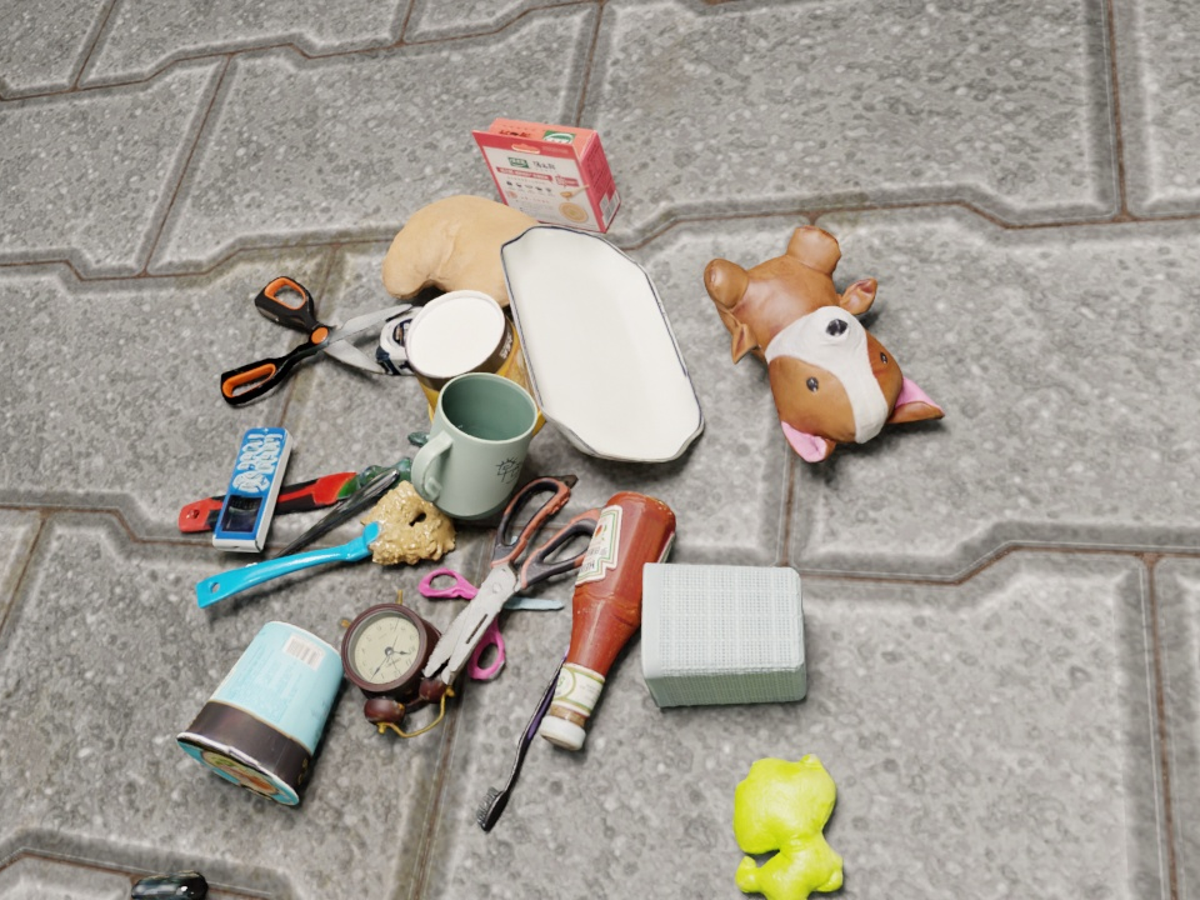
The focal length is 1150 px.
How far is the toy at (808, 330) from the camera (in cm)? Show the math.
Edge pixels: (714, 259), (818, 462)
Actual size across the view ≈ 18.4 cm
Apparent size = √((818 - 714)² + (462 - 259)²) = 228 px
Distance = focal length × actual size / apparent size = 1150 × 18.4 / 228 = 92.8 cm
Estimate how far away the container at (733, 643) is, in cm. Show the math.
Edge pixels: (640, 635), (804, 635)
Actual size across the view ≈ 12.0 cm
Apparent size = 804 - 640 = 164 px
Distance = focal length × actual size / apparent size = 1150 × 12.0 / 164 = 84.1 cm
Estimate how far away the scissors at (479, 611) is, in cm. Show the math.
Edge pixels: (514, 556), (428, 679)
Actual size across the view ≈ 12.6 cm
Apparent size = √((514 - 428)² + (679 - 556)²) = 150 px
Distance = focal length × actual size / apparent size = 1150 × 12.6 / 150 = 96.6 cm
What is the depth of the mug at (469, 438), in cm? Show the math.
Edge pixels: (504, 376), (446, 515)
Actual size across the view ≈ 12.5 cm
Apparent size = √((504 - 446)² + (515 - 376)²) = 151 px
Distance = focal length × actual size / apparent size = 1150 × 12.5 / 151 = 95.2 cm
